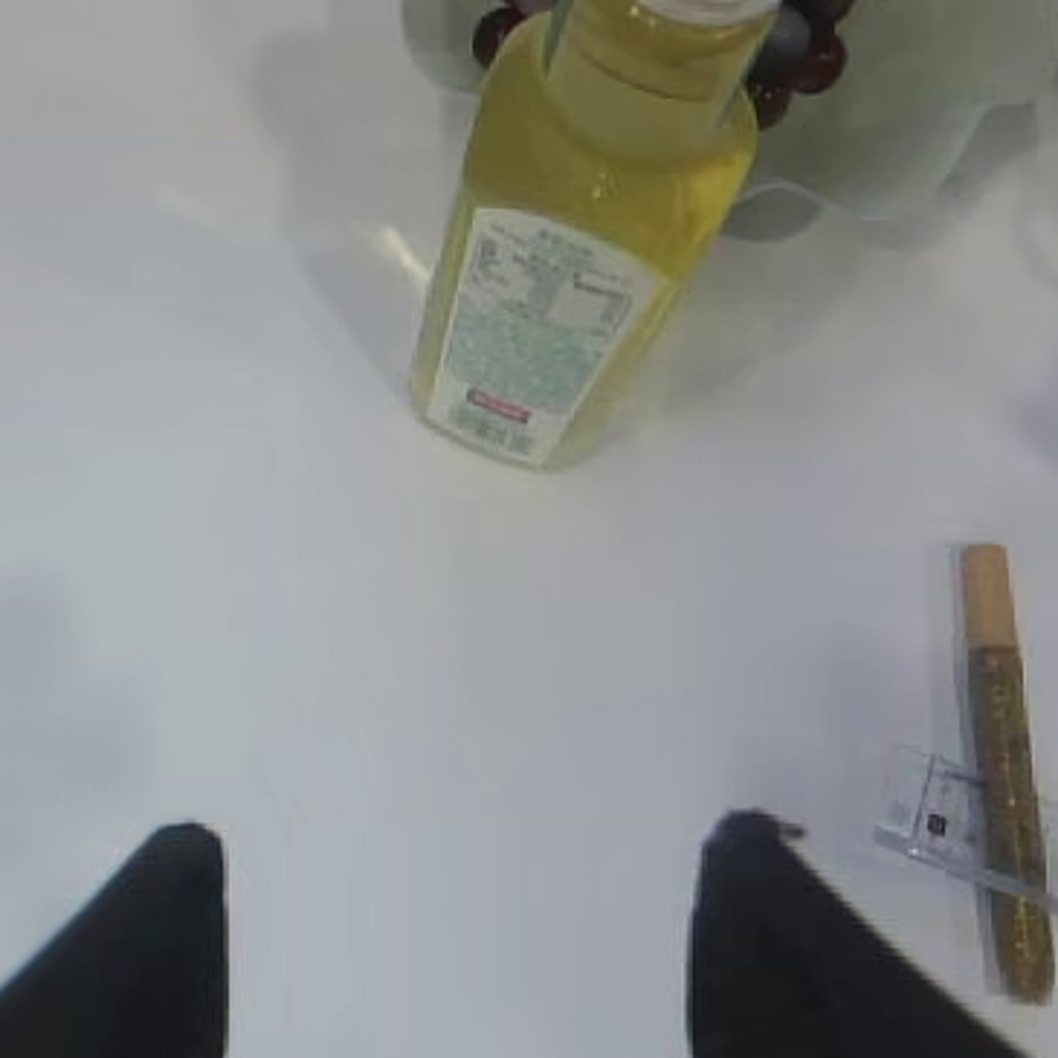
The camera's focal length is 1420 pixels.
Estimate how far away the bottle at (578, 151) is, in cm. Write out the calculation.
Actual span ~ 5.8 cm
Endpoints: (476, 121), (734, 198)
Apparent span = sqrt((734 - 476)**2 + (198 - 121)**2) = 269 px
Depth = focal length * actual span / apparent span = 1420 * 5.8 / 269 = 30.6 cm
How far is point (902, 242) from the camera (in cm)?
47.1
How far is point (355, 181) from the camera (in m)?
0.452
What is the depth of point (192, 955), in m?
0.103
